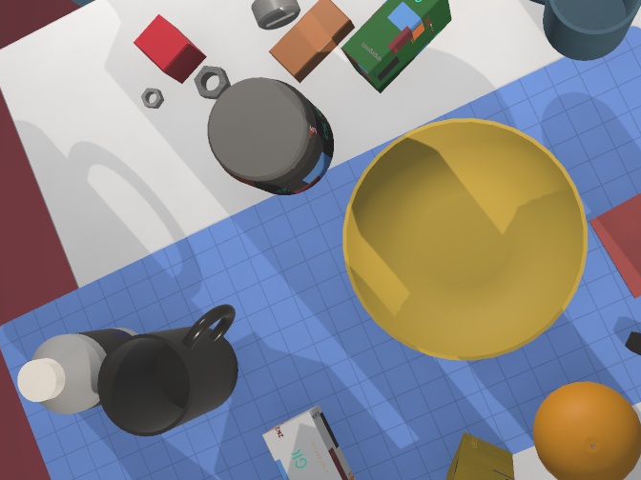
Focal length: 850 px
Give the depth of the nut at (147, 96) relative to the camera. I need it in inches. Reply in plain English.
The scene depth at the nut at (147, 96) is 29.4 inches.
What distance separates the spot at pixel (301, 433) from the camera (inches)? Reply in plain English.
The depth of the spot at pixel (301, 433) is 26.3 inches.
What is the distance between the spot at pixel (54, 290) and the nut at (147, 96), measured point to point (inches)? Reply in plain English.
The spot at pixel (54, 290) and the nut at (147, 96) are 42.3 inches apart.
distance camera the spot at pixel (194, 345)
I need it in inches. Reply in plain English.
Looking through the camera, the spot at pixel (194, 345) is about 25.7 inches away.
